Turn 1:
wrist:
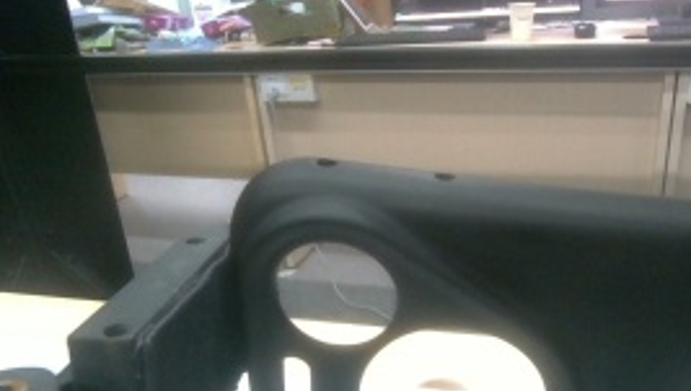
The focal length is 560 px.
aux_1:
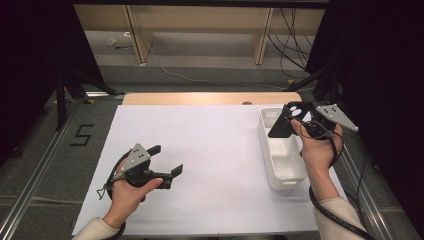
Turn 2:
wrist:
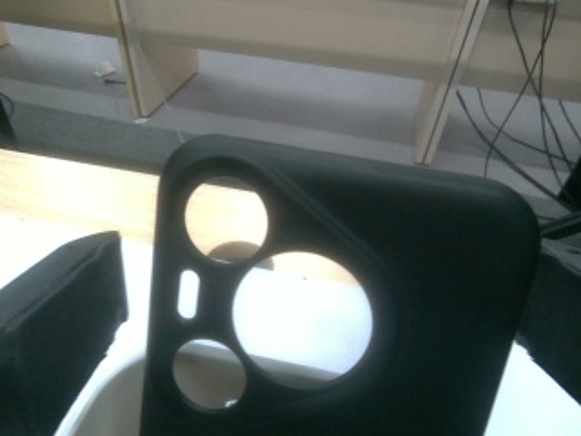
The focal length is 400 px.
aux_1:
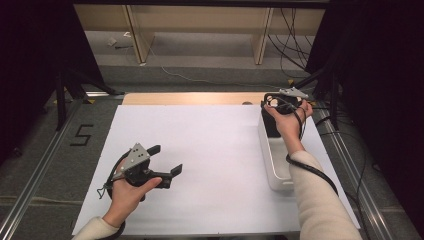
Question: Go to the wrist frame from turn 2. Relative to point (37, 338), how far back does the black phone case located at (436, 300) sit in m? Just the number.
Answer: 0.02

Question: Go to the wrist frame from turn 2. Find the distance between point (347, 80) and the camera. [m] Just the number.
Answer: 2.11

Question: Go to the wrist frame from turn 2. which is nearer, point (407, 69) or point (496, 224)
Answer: point (496, 224)

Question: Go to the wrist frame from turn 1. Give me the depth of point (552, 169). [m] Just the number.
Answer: 1.56

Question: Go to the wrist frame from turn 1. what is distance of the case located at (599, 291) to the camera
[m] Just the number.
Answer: 0.08

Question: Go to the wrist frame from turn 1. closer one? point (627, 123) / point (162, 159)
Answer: point (627, 123)

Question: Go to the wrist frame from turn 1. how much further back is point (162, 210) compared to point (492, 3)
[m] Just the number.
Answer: 0.40

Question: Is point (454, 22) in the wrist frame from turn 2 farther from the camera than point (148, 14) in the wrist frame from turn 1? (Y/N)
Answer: N.

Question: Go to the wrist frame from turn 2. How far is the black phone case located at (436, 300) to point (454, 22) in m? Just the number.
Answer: 1.42

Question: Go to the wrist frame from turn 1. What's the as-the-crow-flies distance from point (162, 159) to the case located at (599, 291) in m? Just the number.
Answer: 1.99

